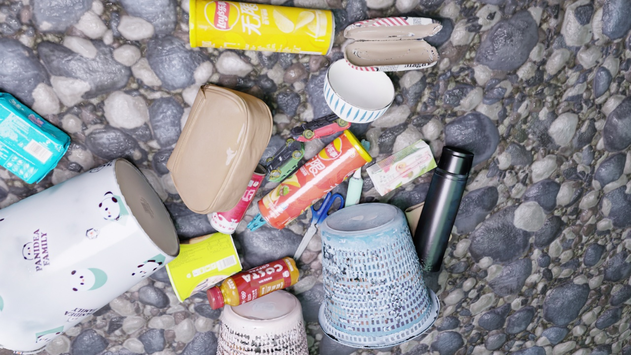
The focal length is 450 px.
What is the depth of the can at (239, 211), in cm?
81.2
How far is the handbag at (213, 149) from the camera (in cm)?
73.1
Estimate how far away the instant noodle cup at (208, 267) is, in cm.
83.3
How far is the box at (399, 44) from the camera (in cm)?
74.0
